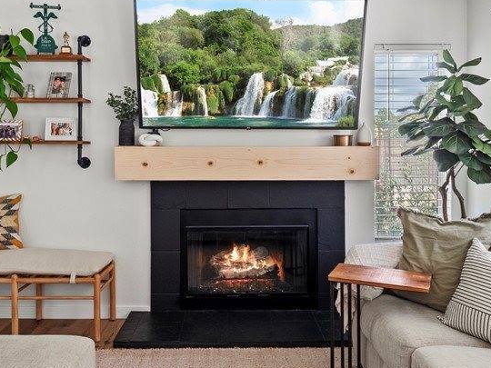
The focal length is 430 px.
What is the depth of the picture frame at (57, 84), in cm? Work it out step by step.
Endpoints: (59, 71), (59, 98)
Physical size ≈ 18.9 cm
Size in pixels = 98 - 71 = 27 px
Distance from the camera = focal length · physical size / size in pixels = 430 · 18.9 / 27 = 301.0 cm
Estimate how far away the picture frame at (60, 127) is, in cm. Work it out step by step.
Endpoints: (44, 129), (75, 129)
Physical size ≈ 22.0 cm
Size in pixels = 75 - 44 = 31 px
Distance from the camera = focal length · physical size / size in pixels = 430 · 22.0 / 31 = 305.2 cm
